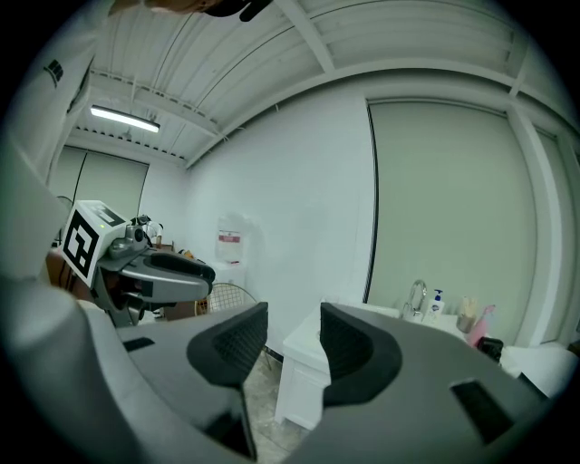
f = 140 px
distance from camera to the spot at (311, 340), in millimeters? 459 millimeters.
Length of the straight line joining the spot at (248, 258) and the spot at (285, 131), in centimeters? 138.4 centimeters.
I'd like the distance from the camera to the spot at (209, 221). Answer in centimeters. 196.3 centimeters.
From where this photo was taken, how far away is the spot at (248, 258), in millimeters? 1349 millimeters.
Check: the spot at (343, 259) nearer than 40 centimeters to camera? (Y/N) N.
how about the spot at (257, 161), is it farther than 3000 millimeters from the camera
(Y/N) N.
